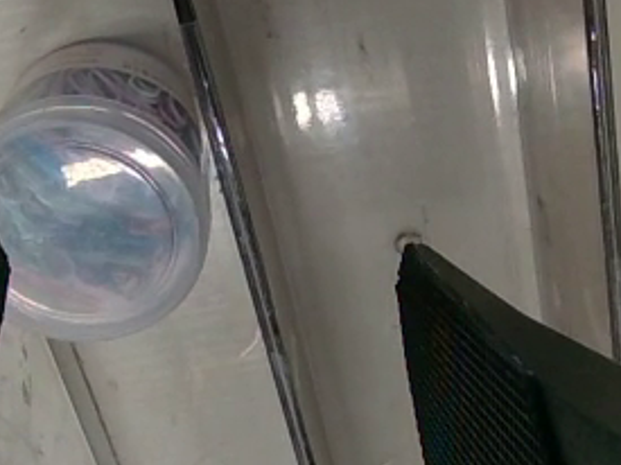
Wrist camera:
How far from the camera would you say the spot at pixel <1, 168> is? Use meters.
0.190 meters.
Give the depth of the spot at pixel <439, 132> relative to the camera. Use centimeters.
25.0 centimeters.
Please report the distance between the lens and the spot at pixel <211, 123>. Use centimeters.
18.0 centimeters.
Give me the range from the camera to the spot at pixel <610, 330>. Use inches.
8.5 inches.
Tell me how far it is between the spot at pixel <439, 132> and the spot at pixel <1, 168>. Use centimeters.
12.1 centimeters.
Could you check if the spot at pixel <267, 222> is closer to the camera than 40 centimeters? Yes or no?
Yes.
